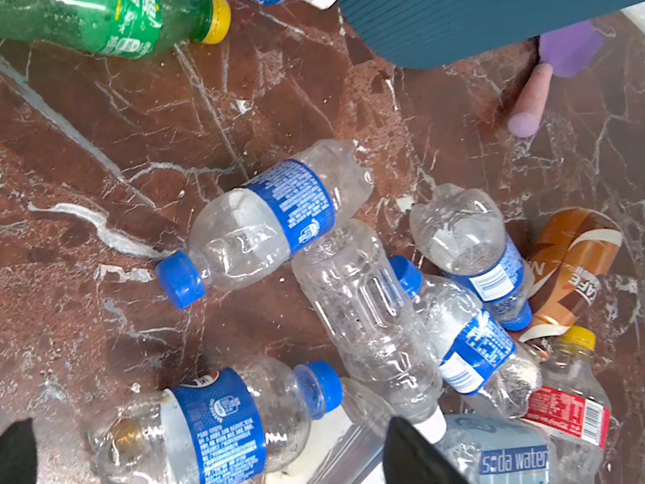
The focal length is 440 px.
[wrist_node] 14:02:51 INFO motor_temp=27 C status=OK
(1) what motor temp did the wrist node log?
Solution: 27 C
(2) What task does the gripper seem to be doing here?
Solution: It looks like it's picking up or sorting empty drink containers.
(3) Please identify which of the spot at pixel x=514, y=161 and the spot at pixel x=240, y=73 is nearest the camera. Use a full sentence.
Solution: Between the spot at pixel x=514, y=161 and the spot at pixel x=240, y=73, the one that comes first in depth is the spot at pixel x=240, y=73.
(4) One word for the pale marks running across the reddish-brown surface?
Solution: veins
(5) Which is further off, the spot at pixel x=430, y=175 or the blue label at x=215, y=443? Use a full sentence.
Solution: Between the spot at pixel x=430, y=175 and the blue label at x=215, y=443, the more distant from the lens is the spot at pixel x=430, y=175.
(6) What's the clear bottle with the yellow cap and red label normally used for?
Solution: holding a drink
